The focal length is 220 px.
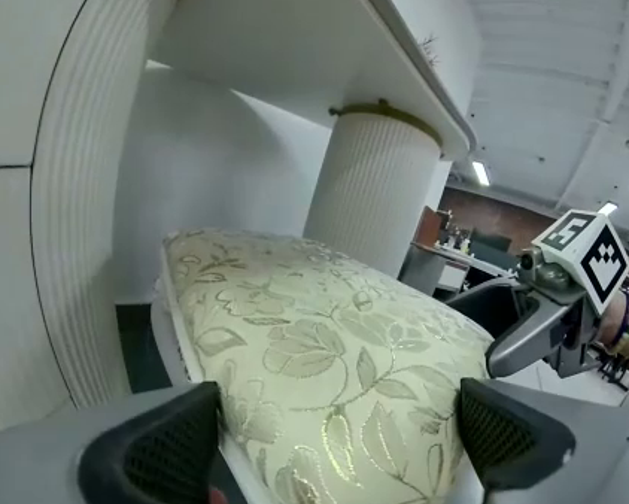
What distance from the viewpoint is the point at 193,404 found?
63 millimetres

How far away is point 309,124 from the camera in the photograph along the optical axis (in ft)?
2.475

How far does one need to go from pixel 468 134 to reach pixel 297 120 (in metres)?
0.541

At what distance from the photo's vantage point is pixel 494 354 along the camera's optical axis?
4.90 inches

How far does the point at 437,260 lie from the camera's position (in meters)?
1.263

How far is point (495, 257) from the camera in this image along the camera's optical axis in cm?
272.7

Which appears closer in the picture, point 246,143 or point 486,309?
point 486,309

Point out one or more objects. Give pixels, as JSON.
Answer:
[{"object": "cushion", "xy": [315, 358]}]

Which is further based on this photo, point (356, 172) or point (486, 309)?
point (356, 172)

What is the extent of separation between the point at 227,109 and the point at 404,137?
49.2 cm

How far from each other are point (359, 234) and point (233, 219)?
438 mm

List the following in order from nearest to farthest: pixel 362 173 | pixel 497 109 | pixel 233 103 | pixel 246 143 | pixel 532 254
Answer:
pixel 532 254, pixel 362 173, pixel 233 103, pixel 246 143, pixel 497 109

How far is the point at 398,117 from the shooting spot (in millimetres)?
420

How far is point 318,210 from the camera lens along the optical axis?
53.4cm

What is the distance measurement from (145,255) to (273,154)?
1.632 feet

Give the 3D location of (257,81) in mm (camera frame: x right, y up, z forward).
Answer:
(-147, 412, 479)

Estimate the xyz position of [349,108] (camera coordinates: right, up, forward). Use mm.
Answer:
(74, 340, 481)

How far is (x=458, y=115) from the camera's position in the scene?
0.364 meters
